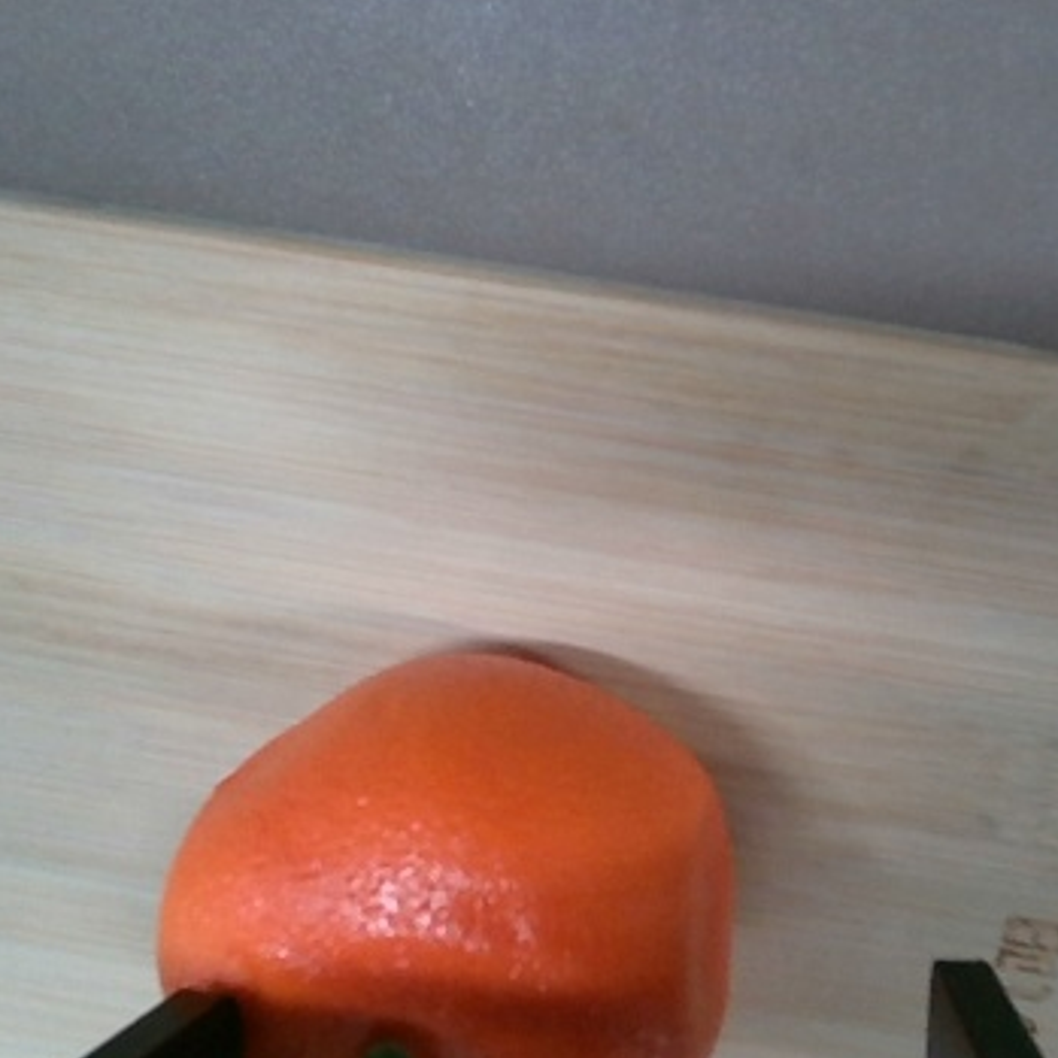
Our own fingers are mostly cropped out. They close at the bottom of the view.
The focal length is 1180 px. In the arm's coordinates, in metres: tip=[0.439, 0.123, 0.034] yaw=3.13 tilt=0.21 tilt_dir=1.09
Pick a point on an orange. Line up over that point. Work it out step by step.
Orange: at (456, 892)
Where the gripper would land: (584, 1024)
Error right in the picture: about -0.010 m
Error up in the picture: about 0.034 m
Picture right, in the arm's axes = (cos(yaw), sin(yaw)) = (cos(3.13), sin(3.13)) = (-1.000, 0.012)
Picture up, in the arm's axes = (-sin(yaw), cos(yaw)) = (-0.012, -1.000)
Move = error right * picture right + error up * picture up = -0.010 * (-1.000, 0.012) + 0.034 * (-0.012, -1.000) = (0.010, -0.034) m
Target = tip + move = (0.439, 0.123) + (0.010, -0.034) = (0.449, 0.089) m
Distance to move = sqrt(0.010^2 + (-0.034)^2) = 0.035 m
Lined up to begin with (within 0.02 m)? 0.035 >= 0.02, so no
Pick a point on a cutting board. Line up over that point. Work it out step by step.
Cutting board: at (59, 498)
Where the gripper would land: (584, 1024)
Error right in the picture: about -0.082 m
Error up in the picture: about 0.070 m
Picture right, in the arm's axes = (cos(yaw), sin(yaw)) = (cos(3.13), sin(3.13)) = (-1.000, 0.012)
Picture up, in the arm's axes = (-sin(yaw), cos(yaw)) = (-0.012, -1.000)
Move = error right * picture right + error up * picture up = -0.082 * (-1.000, 0.012) + 0.070 * (-0.012, -1.000) = (0.081, -0.071) m
Target = tip + move = (0.439, 0.123) + (0.081, -0.071) = (0.520, 0.052) m
Distance to move = sqrt(0.081^2 + (-0.071)^2) = 0.108 m
Lined up to begin with (within 0.02 m)? 0.108 >= 0.02, so no
